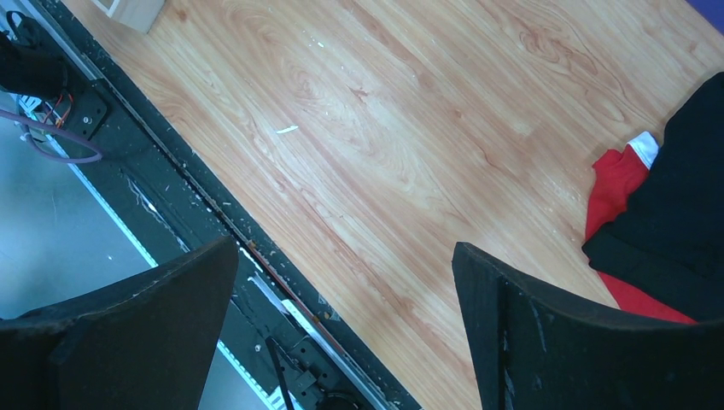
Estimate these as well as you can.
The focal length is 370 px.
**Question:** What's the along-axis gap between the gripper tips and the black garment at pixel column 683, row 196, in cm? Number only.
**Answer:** 11.8

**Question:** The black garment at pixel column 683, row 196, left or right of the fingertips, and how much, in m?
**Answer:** 0.278 to the right

